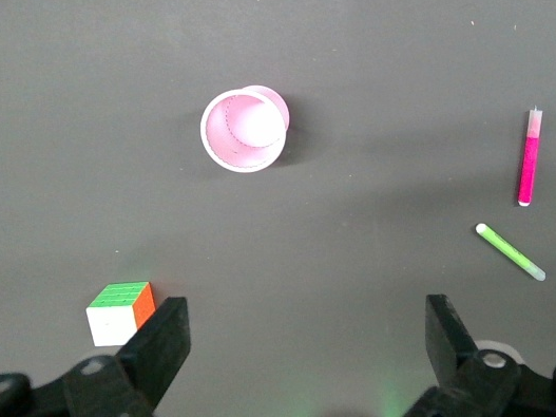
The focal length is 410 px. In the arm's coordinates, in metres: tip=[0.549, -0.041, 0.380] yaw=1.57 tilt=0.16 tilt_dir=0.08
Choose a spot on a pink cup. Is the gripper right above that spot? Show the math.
Pink cup: at (245, 121)
Where the gripper would land: (322, 143)
Gap right in the picture ≈ -0.098 m
Gap up in the picture ≈ 0.032 m
Picture right, in the arm's axes = (cos(yaw), sin(yaw)) = (cos(1.57), sin(1.57)) = (0.001, 1.000)
Picture up, in the arm's axes = (-sin(yaw), cos(yaw)) = (-1.000, 0.001)
Move = gap right × picture right + gap up × picture up = -0.098 × (0.001, 1.000) + 0.032 × (-1.000, 0.001) = (-0.032, -0.098) m
Goal = tip + move = (0.549, -0.041) + (-0.032, -0.098) = (0.517, -0.139) m
Distance to move = √((-0.032)² + (-0.098)²) = 0.103 m
Lined up (within 0.02 m)? 0.103 ≥ 0.02, so no
